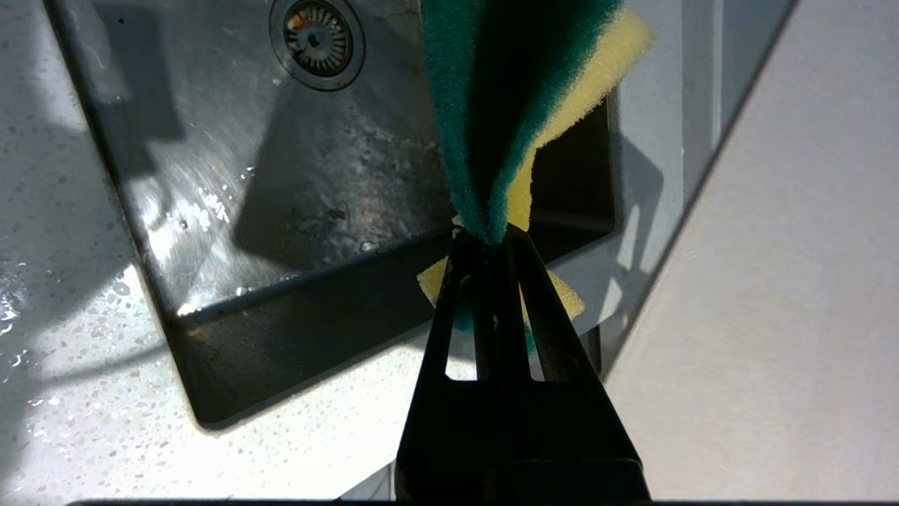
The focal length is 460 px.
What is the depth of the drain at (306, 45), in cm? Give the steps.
True size ~ 11.0 cm
Edge pixels: (272, 45), (364, 45)
Size in pixels = 364 - 272 = 92 px
Distance = focal length * true size / size in pixels = 460 * 11.0 / 92 = 55.0 cm
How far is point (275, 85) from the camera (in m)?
0.51
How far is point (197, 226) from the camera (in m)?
0.46
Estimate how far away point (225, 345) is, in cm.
41.1
